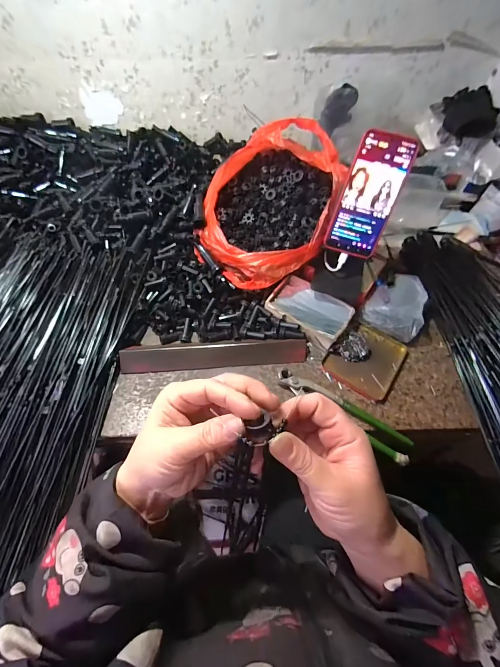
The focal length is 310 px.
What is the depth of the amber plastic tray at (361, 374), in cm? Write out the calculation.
Edge pixels: (328, 352), (391, 388)
Actual size across the view ≈ 11.7 cm
Apparent size = √((391 − 328)² + (388 − 352)²) = 73 px
Distance = focal length × actual size / apparent size = 310 × 11.7 / 73 = 49.7 cm
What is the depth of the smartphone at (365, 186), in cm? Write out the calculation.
Edge pixels: (396, 133), (347, 255)
Actual size across the view ≈ 19.1 cm
Apparent size = √((396 − 347)² + (255 − 133)²) = 131 px
Distance = focal length × actual size / apparent size = 310 × 19.1 / 131 = 45.2 cm
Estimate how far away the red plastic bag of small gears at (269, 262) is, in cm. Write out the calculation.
Edge pixels: (214, 261), (334, 144)
Actual size across the view ≈ 27.9 cm
Apparent size = √((334 − 214)² + (261 − 144)²) = 168 px
Distance = focal length × actual size / apparent size = 310 × 27.9 / 168 = 51.5 cm
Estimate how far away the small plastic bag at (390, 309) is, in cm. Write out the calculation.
Edge pixels: (415, 276), (383, 333)
Actual size across the view ≈ 11.1 cm
Apparent size = √((415 − 383)² + (333 − 276)²) = 65 px
Distance = focal length × actual size / apparent size = 310 × 11.1 / 65 = 52.9 cm
